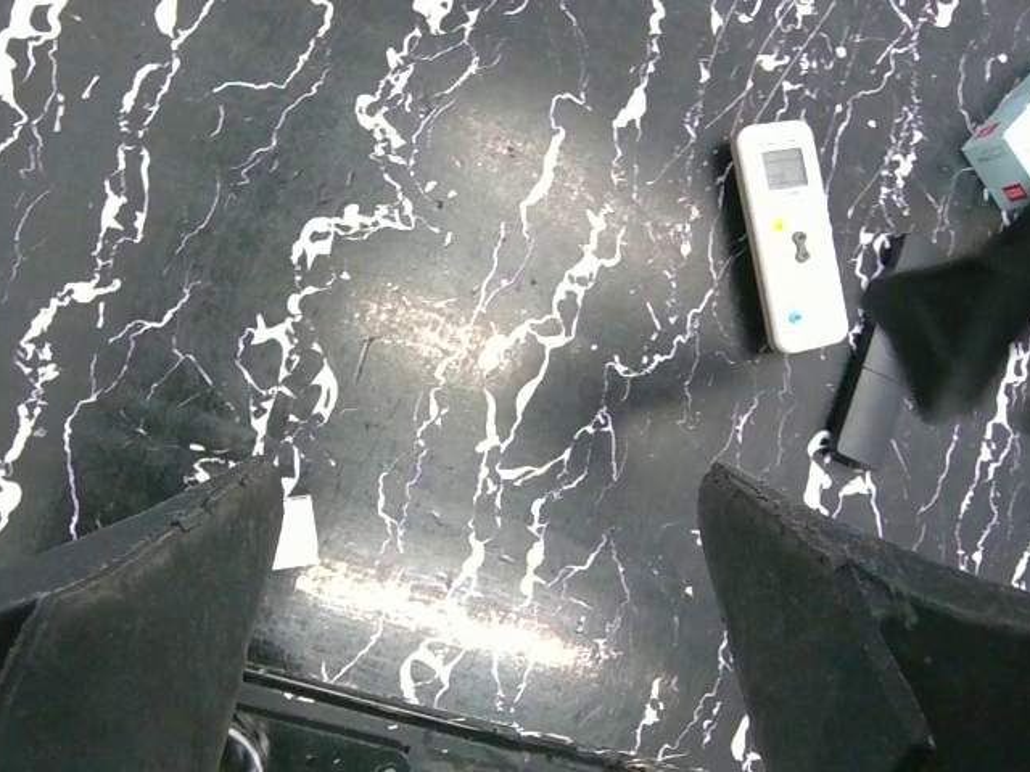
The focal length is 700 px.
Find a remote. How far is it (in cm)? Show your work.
Pixel: (784, 200)
Endpoints: (769, 123), (812, 349)
Span in pixels = √((812 − 769)² + (349 − 123)²) = 230 px
Real span ≈ 13.1 cm
Distance from the camera = focal length × real span ÷ span in pixels = 700 × 13.1 ÷ 230 = 39.9 cm
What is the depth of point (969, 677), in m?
0.064
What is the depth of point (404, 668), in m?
0.354
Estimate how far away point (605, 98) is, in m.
0.388
